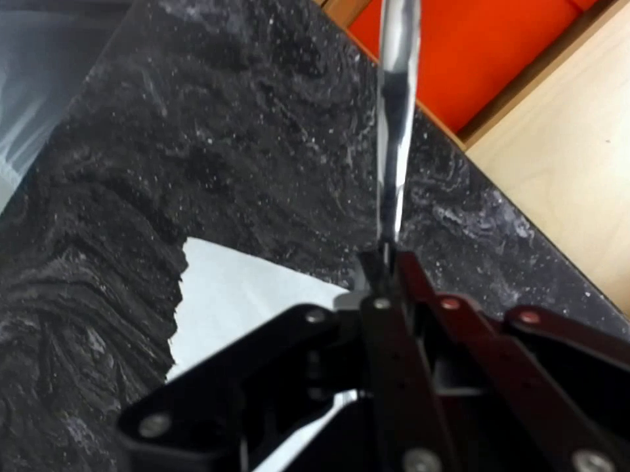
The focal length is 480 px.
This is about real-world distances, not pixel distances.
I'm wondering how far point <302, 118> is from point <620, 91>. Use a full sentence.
Point <620, 91> and point <302, 118> sit about 0.260m from each other.
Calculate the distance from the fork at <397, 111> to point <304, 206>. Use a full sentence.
The 3D distance between the fork at <397, 111> and point <304, 206> comes to 0.159m.
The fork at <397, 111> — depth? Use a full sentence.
The camera sees the fork at <397, 111> at a depth of 0.151m.
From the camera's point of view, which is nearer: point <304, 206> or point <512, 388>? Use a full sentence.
Of the two, point <304, 206> and point <512, 388>, the one nearest the camera is point <512, 388>.
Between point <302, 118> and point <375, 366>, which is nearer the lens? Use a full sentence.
Measured from the camera, the closer of point <375, 366> and point <302, 118> is point <375, 366>.
